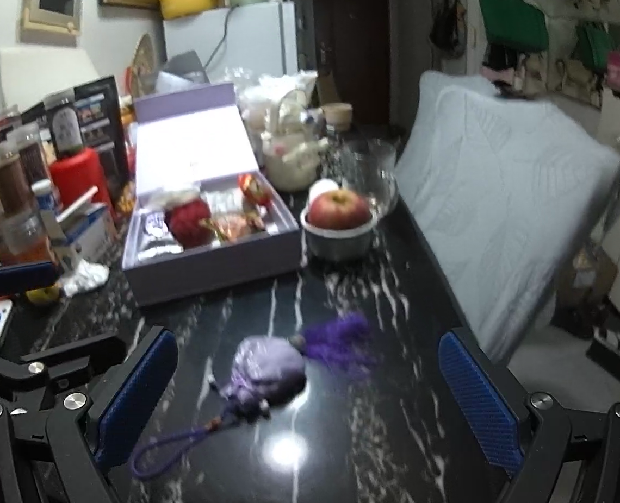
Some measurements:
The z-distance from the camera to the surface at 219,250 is 38.2 centimetres.
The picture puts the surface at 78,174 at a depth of 45.0 centimetres.
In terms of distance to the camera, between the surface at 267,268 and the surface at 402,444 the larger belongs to the surface at 267,268.
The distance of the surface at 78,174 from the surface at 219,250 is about 31.3 centimetres.
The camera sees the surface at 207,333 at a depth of 34.4 centimetres.
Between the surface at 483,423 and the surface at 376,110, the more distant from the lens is the surface at 376,110.
